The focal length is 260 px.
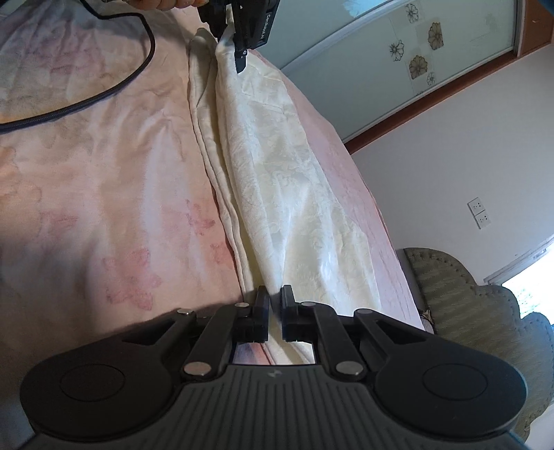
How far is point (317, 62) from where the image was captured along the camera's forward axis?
0.979m

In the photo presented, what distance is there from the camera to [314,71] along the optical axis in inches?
40.44

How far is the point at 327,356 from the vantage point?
0.063 meters

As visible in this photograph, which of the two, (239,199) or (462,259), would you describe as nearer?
(239,199)

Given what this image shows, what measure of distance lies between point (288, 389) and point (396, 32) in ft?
4.590

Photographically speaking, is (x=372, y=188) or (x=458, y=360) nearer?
(x=458, y=360)

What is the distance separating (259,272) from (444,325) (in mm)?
1522

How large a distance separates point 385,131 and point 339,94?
1.680ft

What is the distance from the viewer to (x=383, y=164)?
156.6 centimetres

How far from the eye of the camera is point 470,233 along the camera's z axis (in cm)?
122.4

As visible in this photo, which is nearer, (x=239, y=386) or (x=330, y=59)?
(x=239, y=386)

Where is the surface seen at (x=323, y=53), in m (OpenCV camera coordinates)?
(0.210, -0.803, 0.931)

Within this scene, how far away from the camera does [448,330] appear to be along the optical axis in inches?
46.70

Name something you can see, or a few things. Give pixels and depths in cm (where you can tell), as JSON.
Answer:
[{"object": "black cable", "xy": [103, 93]}, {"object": "flower-printed wardrobe door", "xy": [415, 52], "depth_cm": 98.9}, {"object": "blanket", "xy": [86, 207]}, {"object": "pants", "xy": [277, 180]}, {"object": "headboard", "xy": [485, 311], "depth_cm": 107.7}, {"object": "wall sockets", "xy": [479, 213], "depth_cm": 120.0}]

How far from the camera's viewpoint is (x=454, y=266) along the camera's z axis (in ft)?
4.031

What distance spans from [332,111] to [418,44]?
65.9cm

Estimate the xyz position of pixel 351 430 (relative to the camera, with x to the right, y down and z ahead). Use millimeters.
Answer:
(14, 37, 38)

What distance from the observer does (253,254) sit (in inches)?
6.32
